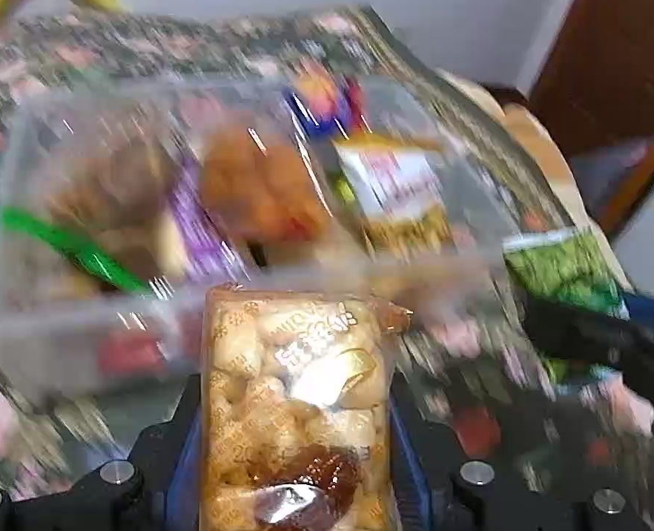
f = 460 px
Q1. In this picture, how far from the camera is the spot at <55, 213> (centimeters)? Digits only.
A1. 16.5

Q2. In this picture, how far from the camera is the spot at <460, 269> (centimeters)? Digits only.
A2. 21.7

Q3. In this picture, how far from the camera is the spot at <317, 516> (centimeters)? Digits only.
A3. 9.0

Q4. In this picture, how far from the camera is the spot at <561, 393> (centimeters)? Digits only.
A4. 24.1

Q5. In this picture, how far from the camera is the spot at <605, 365> (centimeters)? Digits only.
A5. 12.5

Q6. In this picture, how far from the camera is the spot at <300, 196> (centimeters)? Digits only.
A6. 18.7

Q7. what depth is the spot at <650, 337> at
(in centimeters) Digits only.
A7. 11.2

